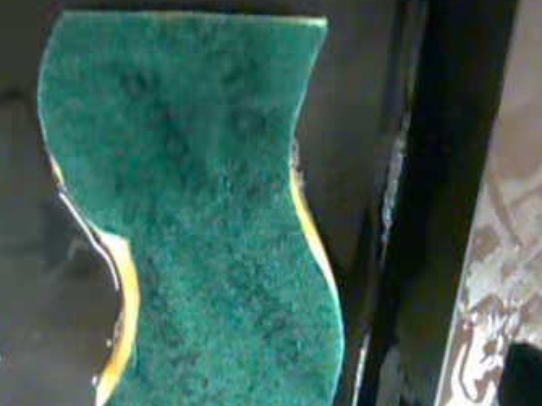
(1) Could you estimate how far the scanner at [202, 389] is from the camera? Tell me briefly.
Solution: The camera can't see the scanner from here.
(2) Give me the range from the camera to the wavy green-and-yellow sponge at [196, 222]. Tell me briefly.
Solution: Maybe 13 centimetres.
